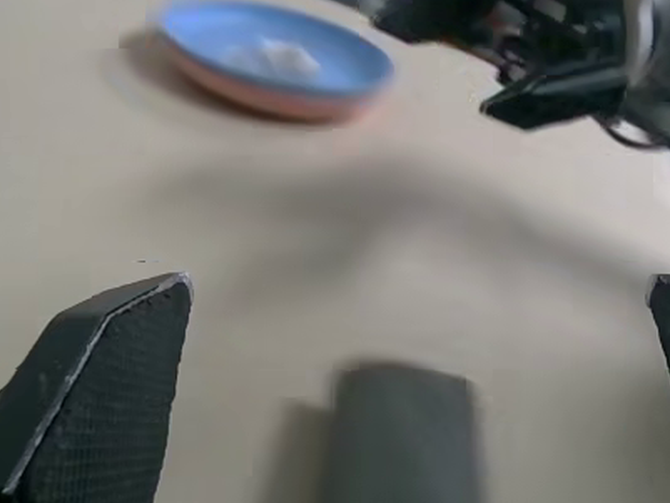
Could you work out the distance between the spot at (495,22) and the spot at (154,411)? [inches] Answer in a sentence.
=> My estimate is 12.5 in.
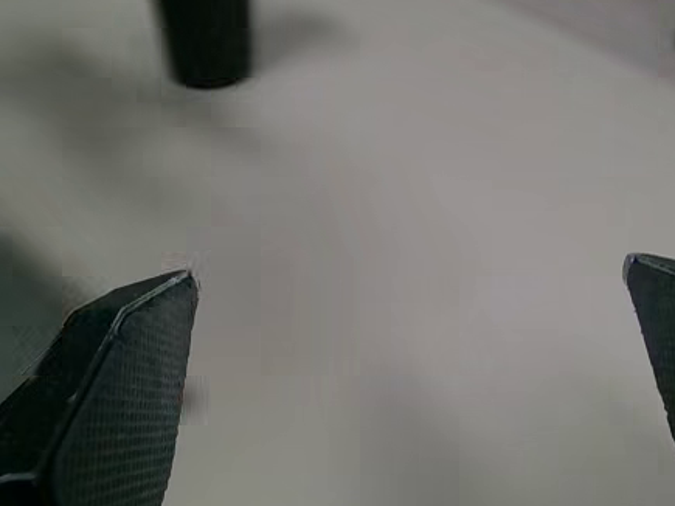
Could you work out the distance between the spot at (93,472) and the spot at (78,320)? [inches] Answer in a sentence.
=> My estimate is 0.8 in.
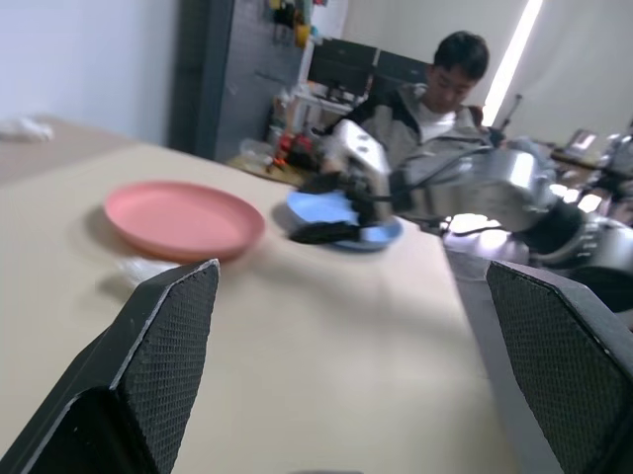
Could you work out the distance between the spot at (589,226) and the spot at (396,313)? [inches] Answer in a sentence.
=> My estimate is 8.2 in.
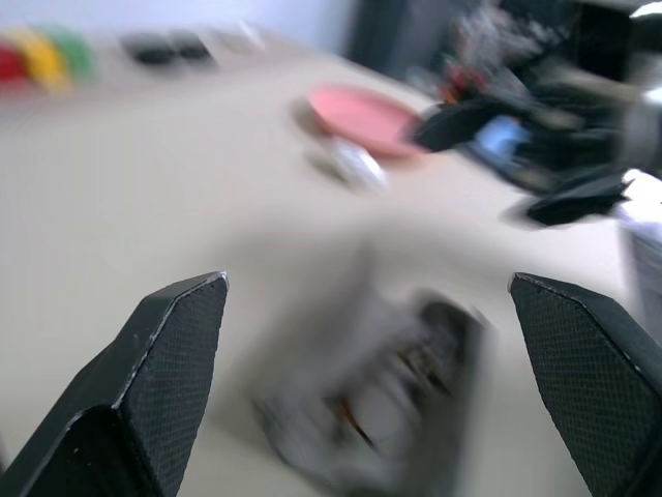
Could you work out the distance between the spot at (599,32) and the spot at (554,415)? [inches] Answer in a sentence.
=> My estimate is 8.1 in.
